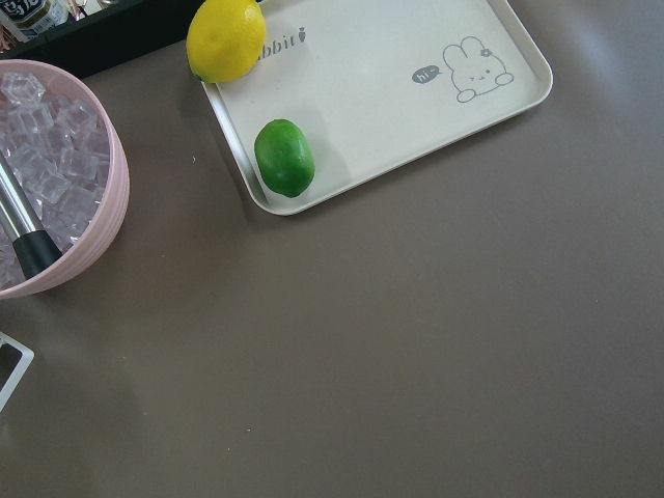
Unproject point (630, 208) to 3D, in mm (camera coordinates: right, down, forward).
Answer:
(266, -39, 431)

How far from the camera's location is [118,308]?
43.3 centimetres

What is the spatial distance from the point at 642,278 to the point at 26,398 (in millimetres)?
544

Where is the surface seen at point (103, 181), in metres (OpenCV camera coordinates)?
(-0.188, -0.058, 0.396)

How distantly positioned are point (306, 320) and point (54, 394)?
22.8 centimetres

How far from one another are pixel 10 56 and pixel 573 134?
0.529 m

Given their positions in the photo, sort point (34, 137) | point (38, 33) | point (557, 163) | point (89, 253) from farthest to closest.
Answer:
point (38, 33), point (557, 163), point (34, 137), point (89, 253)

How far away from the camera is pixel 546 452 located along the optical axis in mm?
387

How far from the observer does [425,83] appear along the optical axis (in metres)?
0.469

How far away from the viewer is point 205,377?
41.4 centimetres

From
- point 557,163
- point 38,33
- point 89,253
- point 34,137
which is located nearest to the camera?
point 89,253

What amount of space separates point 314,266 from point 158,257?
0.144 m

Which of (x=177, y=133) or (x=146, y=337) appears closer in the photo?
(x=146, y=337)

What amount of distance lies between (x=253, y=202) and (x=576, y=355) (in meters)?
0.311

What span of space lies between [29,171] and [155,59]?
175mm

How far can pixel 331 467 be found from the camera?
39.2cm

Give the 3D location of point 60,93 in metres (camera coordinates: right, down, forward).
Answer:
(-0.227, -0.132, 0.402)

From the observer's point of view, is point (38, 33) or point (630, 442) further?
point (38, 33)

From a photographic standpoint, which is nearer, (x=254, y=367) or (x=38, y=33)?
(x=254, y=367)

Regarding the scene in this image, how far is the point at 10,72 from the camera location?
39.2 cm

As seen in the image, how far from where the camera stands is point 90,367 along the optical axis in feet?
1.382

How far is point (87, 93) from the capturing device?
375 mm

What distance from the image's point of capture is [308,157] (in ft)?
1.369
